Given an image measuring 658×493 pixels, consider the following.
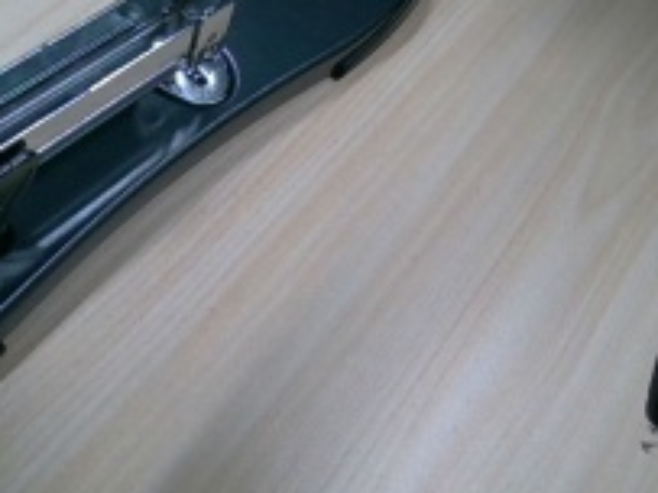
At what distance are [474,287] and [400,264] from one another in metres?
0.024

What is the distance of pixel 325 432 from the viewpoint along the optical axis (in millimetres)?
178

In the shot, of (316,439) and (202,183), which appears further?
(202,183)

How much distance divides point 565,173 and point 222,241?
0.121 m

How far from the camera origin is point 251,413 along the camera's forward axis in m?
0.174

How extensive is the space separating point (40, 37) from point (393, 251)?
12.1 centimetres

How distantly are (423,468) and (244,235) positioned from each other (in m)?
0.078

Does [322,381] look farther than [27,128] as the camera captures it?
Yes

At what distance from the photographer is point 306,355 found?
0.607 feet

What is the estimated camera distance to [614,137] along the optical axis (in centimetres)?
25.7

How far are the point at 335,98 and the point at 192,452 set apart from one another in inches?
4.64

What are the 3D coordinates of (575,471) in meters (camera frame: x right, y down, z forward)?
(0.067, 0.062, 0.196)

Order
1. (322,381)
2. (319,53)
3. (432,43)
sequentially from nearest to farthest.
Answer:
(322,381), (319,53), (432,43)

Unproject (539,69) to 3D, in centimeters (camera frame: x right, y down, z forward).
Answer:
(7.3, -6.2, 26.0)

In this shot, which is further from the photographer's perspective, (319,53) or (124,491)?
(319,53)

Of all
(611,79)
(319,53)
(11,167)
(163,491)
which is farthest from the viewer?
(611,79)

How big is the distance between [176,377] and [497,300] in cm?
9.7

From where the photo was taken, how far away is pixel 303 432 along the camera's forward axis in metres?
0.176

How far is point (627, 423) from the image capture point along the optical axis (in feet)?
0.683

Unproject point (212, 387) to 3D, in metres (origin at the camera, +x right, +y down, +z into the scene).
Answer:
(-0.029, 0.035, 0.173)

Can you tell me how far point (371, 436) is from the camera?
0.181 metres

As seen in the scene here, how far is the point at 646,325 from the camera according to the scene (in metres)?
0.226

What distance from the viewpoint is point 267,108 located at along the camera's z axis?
208mm
